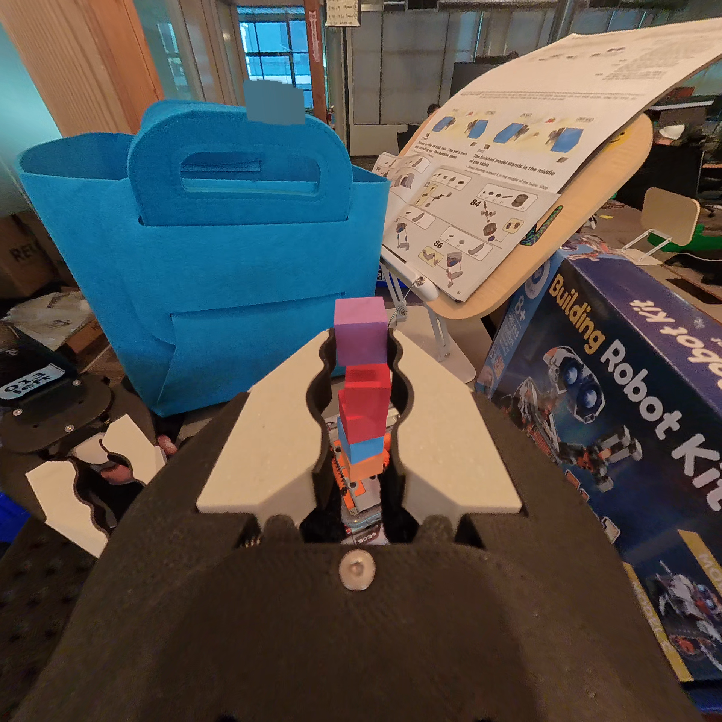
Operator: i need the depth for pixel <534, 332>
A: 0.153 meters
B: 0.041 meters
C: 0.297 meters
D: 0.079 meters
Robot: C: 0.297 meters
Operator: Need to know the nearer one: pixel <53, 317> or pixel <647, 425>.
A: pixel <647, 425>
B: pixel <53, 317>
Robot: A: pixel <647, 425>
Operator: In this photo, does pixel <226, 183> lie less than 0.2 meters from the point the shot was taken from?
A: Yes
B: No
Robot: B: No
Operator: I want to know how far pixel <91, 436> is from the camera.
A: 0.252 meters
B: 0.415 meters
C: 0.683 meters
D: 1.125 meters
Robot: A: 0.252 meters
